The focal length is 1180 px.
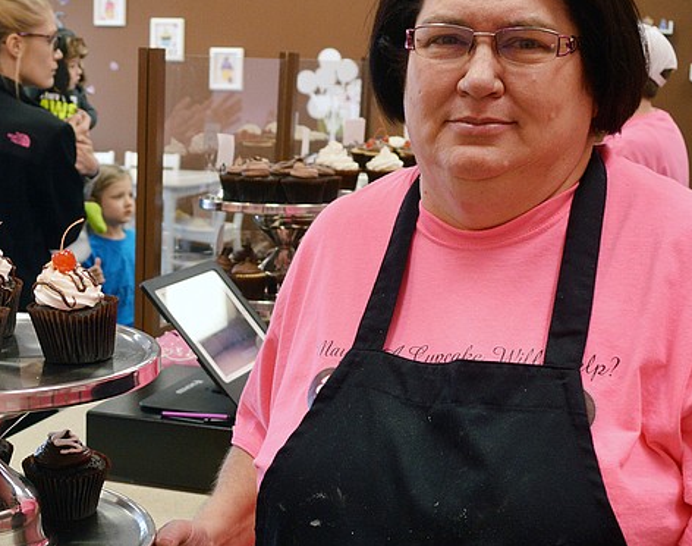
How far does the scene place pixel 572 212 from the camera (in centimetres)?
134

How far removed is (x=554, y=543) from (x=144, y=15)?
970 cm

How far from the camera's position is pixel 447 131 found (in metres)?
1.36

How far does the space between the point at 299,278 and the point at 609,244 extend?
41cm

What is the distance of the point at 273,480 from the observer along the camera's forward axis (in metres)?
1.31

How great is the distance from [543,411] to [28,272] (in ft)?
8.93

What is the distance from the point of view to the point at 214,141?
437cm

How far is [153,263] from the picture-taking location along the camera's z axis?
3.03 meters

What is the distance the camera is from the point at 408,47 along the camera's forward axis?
56.8 inches

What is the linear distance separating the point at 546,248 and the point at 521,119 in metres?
0.15

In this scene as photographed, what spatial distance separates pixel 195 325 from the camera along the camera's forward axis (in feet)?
6.93

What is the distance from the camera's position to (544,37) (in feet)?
4.36

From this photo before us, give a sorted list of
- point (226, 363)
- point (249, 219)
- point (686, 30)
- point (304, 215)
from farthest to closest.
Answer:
point (686, 30)
point (249, 219)
point (304, 215)
point (226, 363)

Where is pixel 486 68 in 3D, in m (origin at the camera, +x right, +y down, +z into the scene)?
(0.15, -0.23, 1.32)

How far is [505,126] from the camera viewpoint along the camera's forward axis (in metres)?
1.33

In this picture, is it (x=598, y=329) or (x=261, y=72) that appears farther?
(x=261, y=72)

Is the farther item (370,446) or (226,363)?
(226,363)

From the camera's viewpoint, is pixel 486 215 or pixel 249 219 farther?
pixel 249 219

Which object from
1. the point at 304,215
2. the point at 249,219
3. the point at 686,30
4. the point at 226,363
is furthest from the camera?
the point at 686,30

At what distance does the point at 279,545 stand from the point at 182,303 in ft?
2.89

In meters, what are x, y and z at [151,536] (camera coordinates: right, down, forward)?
(-0.23, 0.31, 1.36)

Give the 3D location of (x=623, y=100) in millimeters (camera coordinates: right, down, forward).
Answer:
(331, -205, 1424)

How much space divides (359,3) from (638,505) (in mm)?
8850
